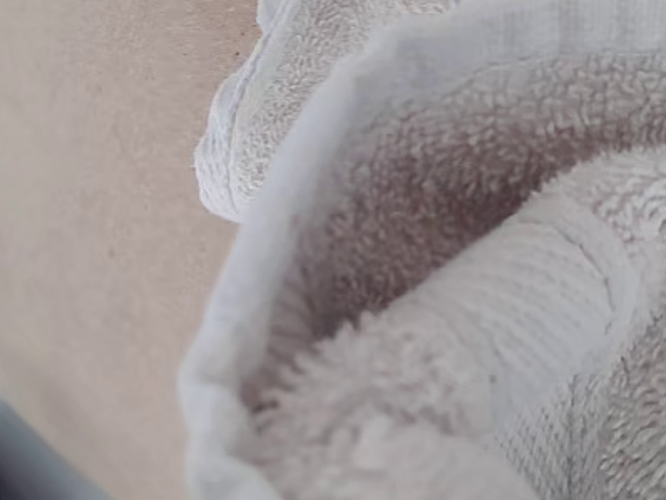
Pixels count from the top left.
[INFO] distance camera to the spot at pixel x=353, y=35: 0.212 metres
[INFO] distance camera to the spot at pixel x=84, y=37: 0.335 metres
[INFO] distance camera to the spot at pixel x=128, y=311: 0.369 metres
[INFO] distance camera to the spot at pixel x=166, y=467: 0.388 metres
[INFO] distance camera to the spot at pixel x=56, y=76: 0.361 metres
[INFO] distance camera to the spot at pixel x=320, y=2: 0.218 metres
